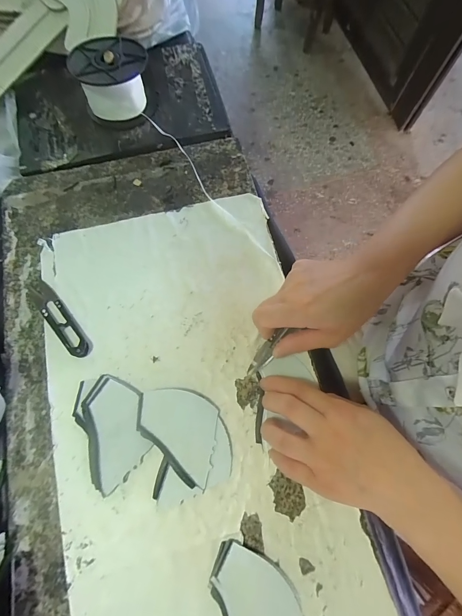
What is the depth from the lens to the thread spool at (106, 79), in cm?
39.8
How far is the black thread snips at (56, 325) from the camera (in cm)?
31.9
